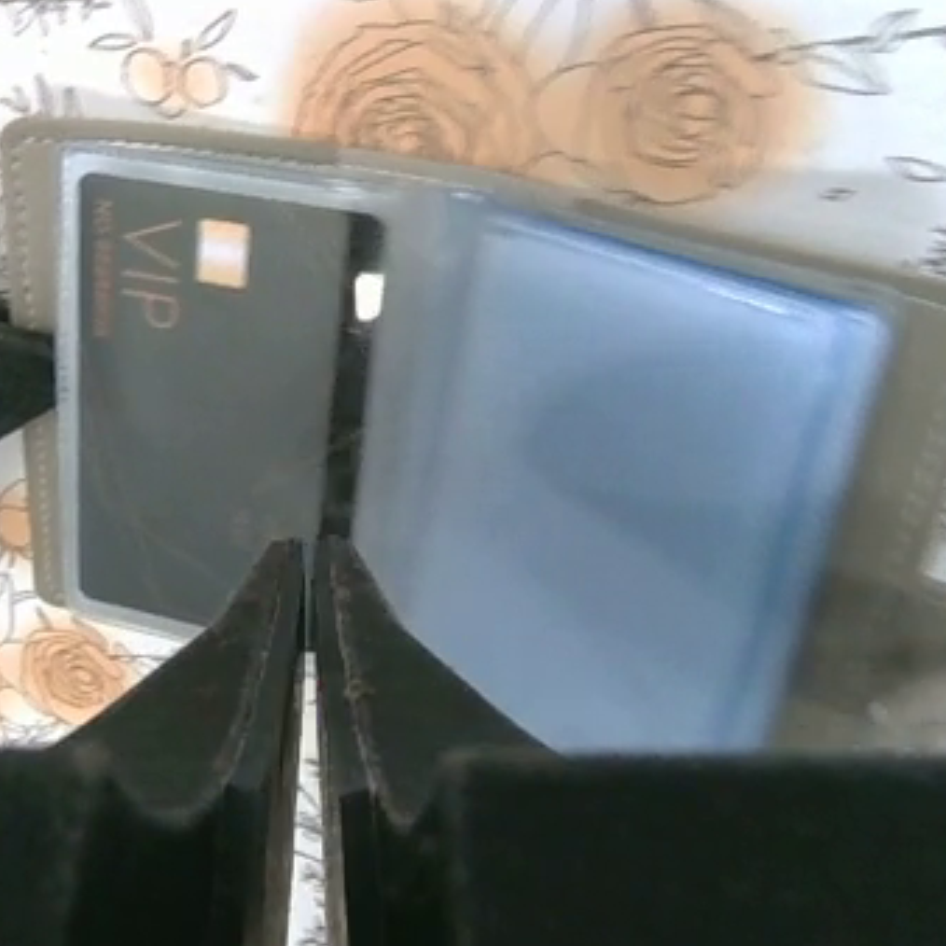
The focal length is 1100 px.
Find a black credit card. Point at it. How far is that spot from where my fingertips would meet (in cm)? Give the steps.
Where the fingertips would meet: pixel (306, 569), depth ≈ 14.9 cm
Black credit card: pixel (214, 418), depth ≈ 19.3 cm
Forward = object depth − fingertip depth = 19.3 − 14.9 = 4.4 cm
Right of the fingertips ≈ -1.7 cm
Down from the fingertips ≈ -2.0 cm
Straight-line distance = √(forward² + right² + down²) = √(4.4² + (-1.7)² + (-2.0)²) = 5.1 cm
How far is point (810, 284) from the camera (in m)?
0.14
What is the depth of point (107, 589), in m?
0.21
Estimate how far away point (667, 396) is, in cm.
15.2
